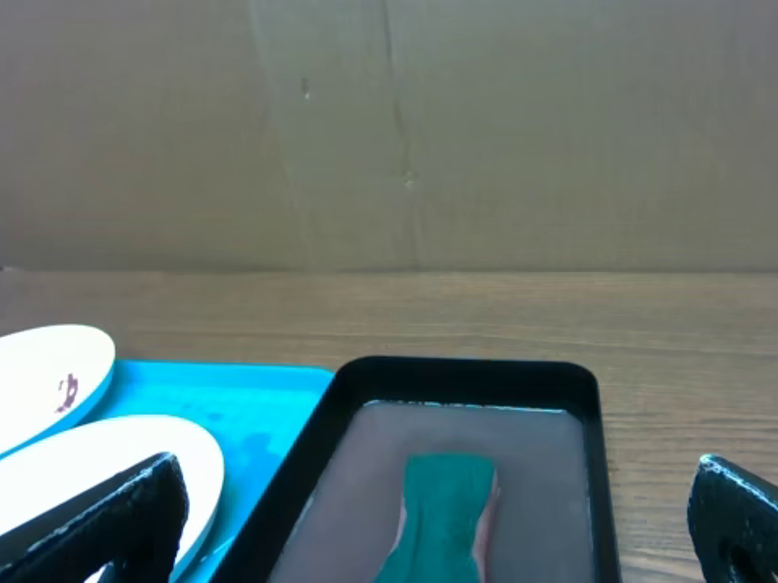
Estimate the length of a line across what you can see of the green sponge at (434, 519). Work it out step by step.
Physical span ≈ 4.8 cm
Edges: (401, 515), (489, 528)
Span in the image = sqrt((489 - 401)^2 + (528 - 515)^2) = 89 px
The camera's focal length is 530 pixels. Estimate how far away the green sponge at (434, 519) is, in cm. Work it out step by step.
Depth = focal length * physical span / span in the image = 530 * 4.8 / 89 = 28.6 cm
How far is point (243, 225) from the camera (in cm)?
68.7
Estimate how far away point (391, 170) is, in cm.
60.4
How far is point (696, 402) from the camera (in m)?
0.39
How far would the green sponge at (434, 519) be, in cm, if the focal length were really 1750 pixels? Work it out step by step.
Depth = focal length * physical span / span in the image = 1750 * 4.8 / 89 = 94.4 cm
